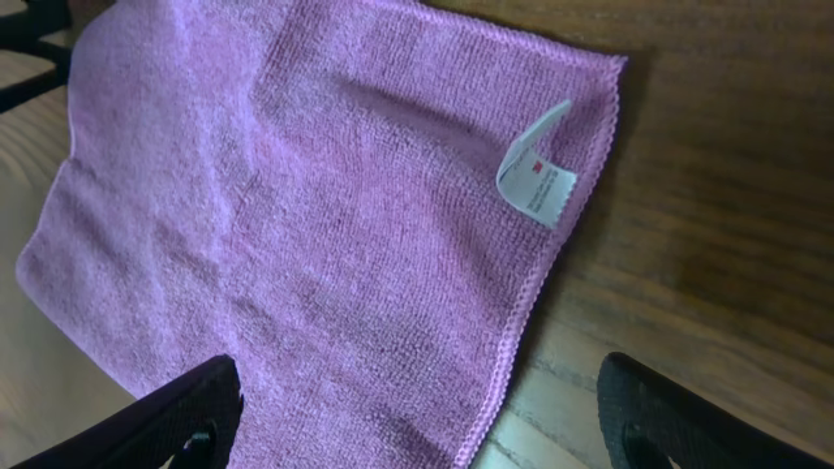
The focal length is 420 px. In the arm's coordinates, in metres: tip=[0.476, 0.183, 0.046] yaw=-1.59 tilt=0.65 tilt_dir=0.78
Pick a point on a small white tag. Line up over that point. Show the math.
Small white tag: at (534, 183)
Where the gripper would land: (483, 341)
Offset right in the image: about 0.017 m
Offset up in the image: about 0.050 m
Image right, in the arm's axes = (cos(yaw), sin(yaw)) = (cos(-1.59), sin(-1.59)) = (-0.019, -1.000)
Image up, in the arm's axes = (-sin(yaw), cos(yaw)) = (1.000, -0.019)
Move = offset right * image right + offset up * image up = 0.017 * (-0.019, -1.000) + 0.050 * (1.000, -0.019) = (0.050, -0.018) m
Goal = tip + move = (0.476, 0.183) + (0.050, -0.018) = (0.526, 0.165) m
Distance to move = sqrt(0.050^2 + (-0.018)^2) = 0.053 m
Lined up to begin with (within 0.02 m)? 0.053 >= 0.02, so no
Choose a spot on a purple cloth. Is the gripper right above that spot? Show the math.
Purple cloth: at (282, 229)
Where the gripper would land: (483, 341)
Offset right in the image: about -0.093 m
Offset up in the image: about 0.036 m
Image right, in the arm's axes = (cos(yaw), sin(yaw)) = (cos(-1.59), sin(-1.59)) = (-0.019, -1.000)
Image up, in the arm's axes = (-sin(yaw), cos(yaw)) = (1.000, -0.019)
Move = offset right * image right + offset up * image up = -0.093 * (-0.019, -1.000) + 0.036 * (1.000, -0.019) = (0.038, 0.092) m
Goal = tip + move = (0.476, 0.183) + (0.038, 0.092) = (0.514, 0.275) m
Distance to move = sqrt(0.038^2 + 0.092^2) = 0.100 m
Lined up (within 0.02 m)? 0.100 >= 0.02, so no
